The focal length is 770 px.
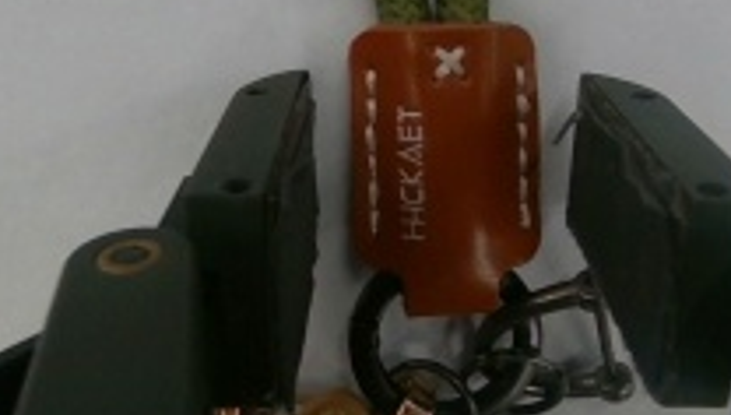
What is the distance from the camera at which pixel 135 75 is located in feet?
0.345

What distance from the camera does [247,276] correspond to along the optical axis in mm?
74

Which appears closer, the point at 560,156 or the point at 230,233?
the point at 230,233

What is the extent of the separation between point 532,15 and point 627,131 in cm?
3.2

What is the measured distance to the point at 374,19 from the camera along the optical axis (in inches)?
4.18

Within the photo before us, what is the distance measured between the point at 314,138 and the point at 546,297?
39 millimetres

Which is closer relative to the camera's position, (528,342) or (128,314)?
(128,314)

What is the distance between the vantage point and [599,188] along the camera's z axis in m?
0.090

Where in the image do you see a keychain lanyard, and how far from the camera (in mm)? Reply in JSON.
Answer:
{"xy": [437, 138], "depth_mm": 99}

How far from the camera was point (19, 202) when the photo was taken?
0.354ft

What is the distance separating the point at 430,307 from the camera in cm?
10.6

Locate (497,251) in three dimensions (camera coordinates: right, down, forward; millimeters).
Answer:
(18, 6, 103)

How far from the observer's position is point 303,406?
0.115 metres

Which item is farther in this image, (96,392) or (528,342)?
(528,342)

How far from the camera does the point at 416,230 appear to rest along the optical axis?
102 mm

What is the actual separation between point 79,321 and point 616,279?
2.23 inches

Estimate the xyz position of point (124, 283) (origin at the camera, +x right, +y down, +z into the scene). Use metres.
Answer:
(-0.021, 0.006, 0.069)

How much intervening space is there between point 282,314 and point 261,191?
0.014 metres
